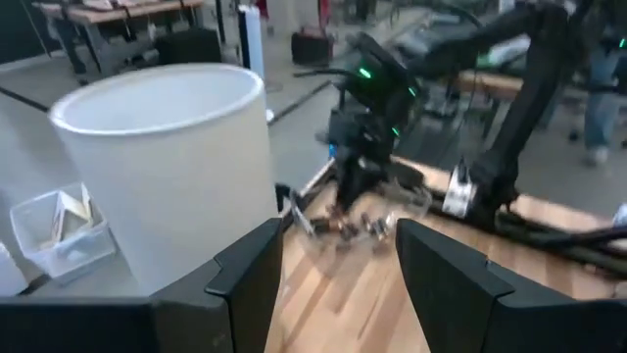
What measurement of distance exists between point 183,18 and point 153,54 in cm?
57.2

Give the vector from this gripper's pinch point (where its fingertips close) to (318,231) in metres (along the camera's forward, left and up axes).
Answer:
(0.581, 0.003, -0.095)

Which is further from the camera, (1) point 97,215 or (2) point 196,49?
(2) point 196,49

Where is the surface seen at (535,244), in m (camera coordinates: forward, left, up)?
(0.655, -0.459, -0.136)

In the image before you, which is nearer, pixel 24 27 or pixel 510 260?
pixel 510 260

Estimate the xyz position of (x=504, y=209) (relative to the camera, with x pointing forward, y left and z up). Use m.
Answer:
(0.720, -0.431, -0.069)

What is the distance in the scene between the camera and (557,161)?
241.6cm

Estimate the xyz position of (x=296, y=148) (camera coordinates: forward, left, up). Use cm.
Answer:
(260.8, 15.6, 25.1)

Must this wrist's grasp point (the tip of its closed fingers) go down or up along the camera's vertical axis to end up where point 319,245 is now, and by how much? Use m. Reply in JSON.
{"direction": "down", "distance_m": 0.119}

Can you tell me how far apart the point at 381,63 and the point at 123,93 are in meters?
0.300

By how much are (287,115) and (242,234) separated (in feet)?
9.581

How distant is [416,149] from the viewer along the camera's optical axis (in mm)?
2369

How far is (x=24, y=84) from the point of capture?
3473mm

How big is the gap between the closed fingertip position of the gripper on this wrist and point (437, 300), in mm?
38

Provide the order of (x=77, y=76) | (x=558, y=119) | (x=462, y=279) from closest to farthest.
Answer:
(x=462, y=279)
(x=558, y=119)
(x=77, y=76)

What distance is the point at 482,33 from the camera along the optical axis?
43.6cm

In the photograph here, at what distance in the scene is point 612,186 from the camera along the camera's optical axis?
217.7 cm

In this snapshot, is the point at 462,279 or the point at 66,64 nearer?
the point at 462,279

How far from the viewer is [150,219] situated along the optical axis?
0.228 m

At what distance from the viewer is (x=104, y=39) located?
116.04 inches

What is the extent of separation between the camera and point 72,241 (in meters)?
1.489

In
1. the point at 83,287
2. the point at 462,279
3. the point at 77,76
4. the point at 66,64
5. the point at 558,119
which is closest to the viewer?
the point at 462,279

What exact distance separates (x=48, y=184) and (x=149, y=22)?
1771 mm

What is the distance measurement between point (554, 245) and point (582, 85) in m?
1.296

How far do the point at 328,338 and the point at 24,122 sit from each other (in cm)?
367.1

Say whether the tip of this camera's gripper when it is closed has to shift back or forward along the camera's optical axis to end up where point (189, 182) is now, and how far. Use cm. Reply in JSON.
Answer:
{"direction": "forward", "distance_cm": 11.0}

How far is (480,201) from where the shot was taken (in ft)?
2.264
